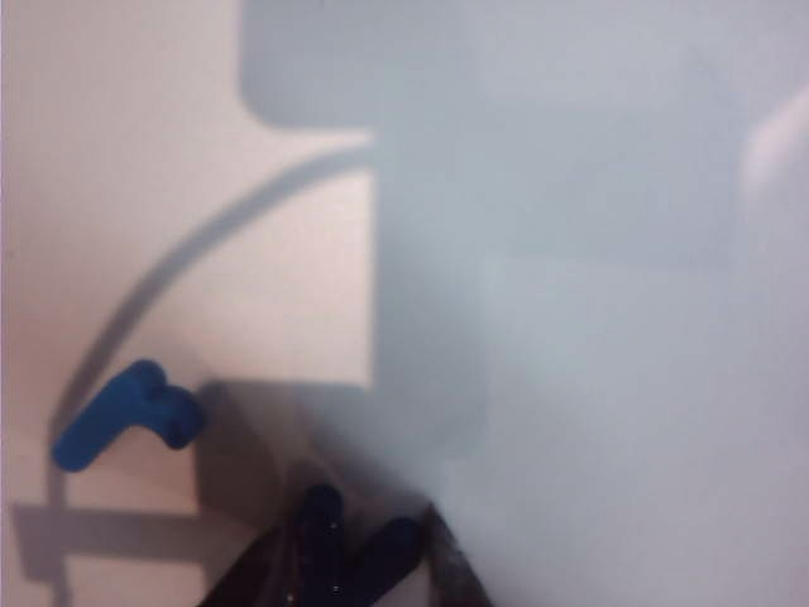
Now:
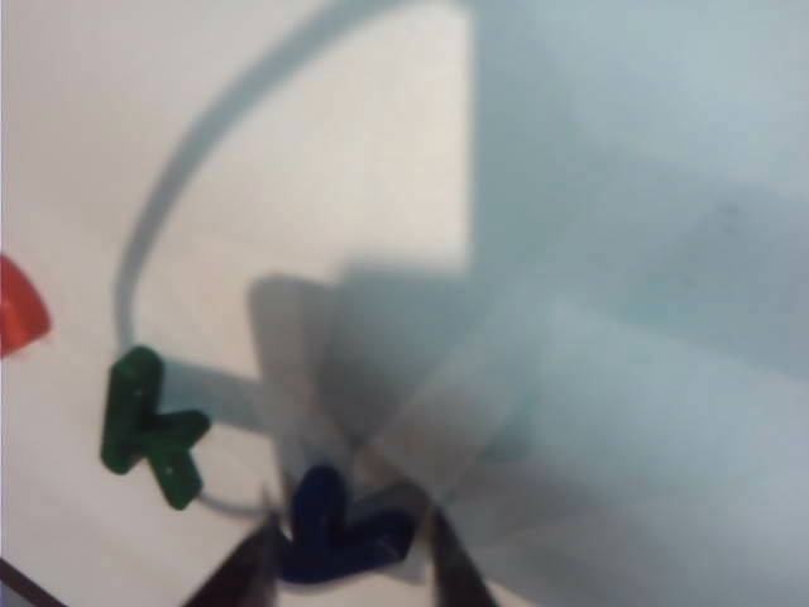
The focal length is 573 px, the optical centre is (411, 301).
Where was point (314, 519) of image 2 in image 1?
moved
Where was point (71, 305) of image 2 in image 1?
out of view
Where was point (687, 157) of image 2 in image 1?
out of view
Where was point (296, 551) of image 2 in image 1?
on the gripper
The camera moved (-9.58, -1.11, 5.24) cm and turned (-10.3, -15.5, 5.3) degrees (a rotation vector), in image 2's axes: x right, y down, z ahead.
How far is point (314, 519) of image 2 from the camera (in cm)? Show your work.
In image 1: it moved, so can't triangulate
Depth ≈ 10.2 cm
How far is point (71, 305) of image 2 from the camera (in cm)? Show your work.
In image 1: out of view, so can't triangulate
Depth ≈ 10.0 cm
